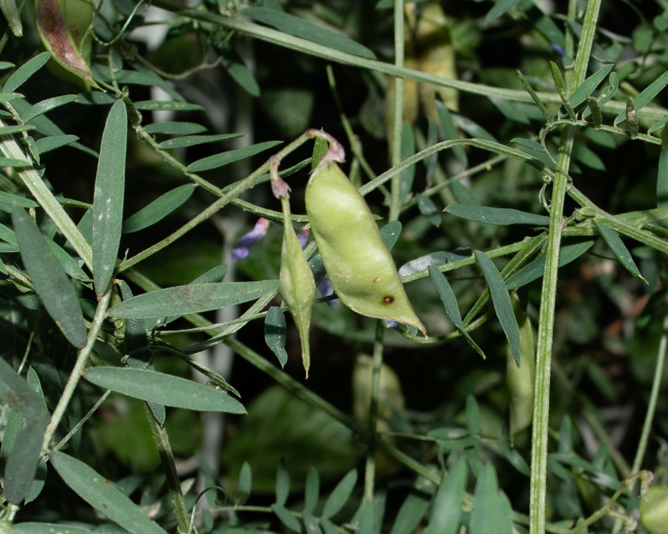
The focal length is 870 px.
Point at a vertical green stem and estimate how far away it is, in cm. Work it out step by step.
Pixel: (373, 411)
Endpoints: (368, 498), (379, 319)
Span in pixels = sqrt((379 - 368)^2 + (498 - 319)^2) = 179 px
Real span: about 3.2 cm
Distance = focal length * real span / span in pixels = 870 * 3.2 / 179 = 15.6 cm
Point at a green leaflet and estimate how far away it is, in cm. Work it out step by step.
Pixel: (109, 196)
Endpoints: (100, 294), (118, 100)
Span in pixels = sqrt((118 - 100)^2 + (294 - 100)^2) = 195 px
Real span: about 2.5 cm
Distance = focal length * real span / span in pixels = 870 * 2.5 / 195 = 11.2 cm
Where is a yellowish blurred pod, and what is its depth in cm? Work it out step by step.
Pixel: (521, 374)
Endpoints: (519, 301), (519, 432)
Span in pixels = 432 - 301 = 131 px
Real span: about 2.2 cm
Distance = focal length * real span / span in pixels = 870 * 2.2 / 131 = 14.6 cm
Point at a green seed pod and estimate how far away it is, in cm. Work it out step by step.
Pixel: (296, 282)
Endpoints: (285, 196), (307, 377)
Span in pixels = sqrt((307 - 285)^2 + (377 - 196)^2) = 182 px
Real span: about 2.2 cm
Distance = focal length * real span / span in pixels = 870 * 2.2 / 182 = 10.5 cm
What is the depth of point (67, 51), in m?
0.136
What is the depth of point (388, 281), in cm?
10.7
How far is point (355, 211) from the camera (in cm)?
10.4
